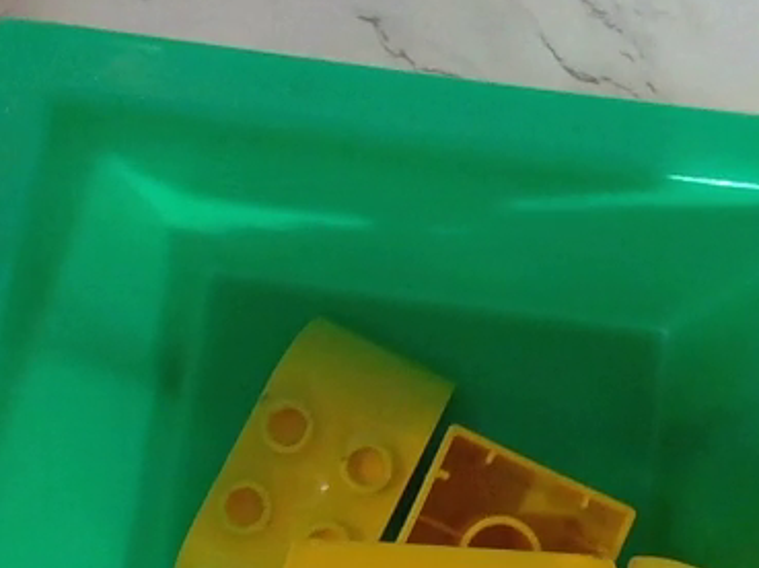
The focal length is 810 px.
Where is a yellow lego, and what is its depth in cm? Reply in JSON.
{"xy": [330, 445], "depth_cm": 14.5}
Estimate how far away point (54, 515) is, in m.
0.114
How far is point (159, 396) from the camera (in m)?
0.152
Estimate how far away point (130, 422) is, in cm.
13.8
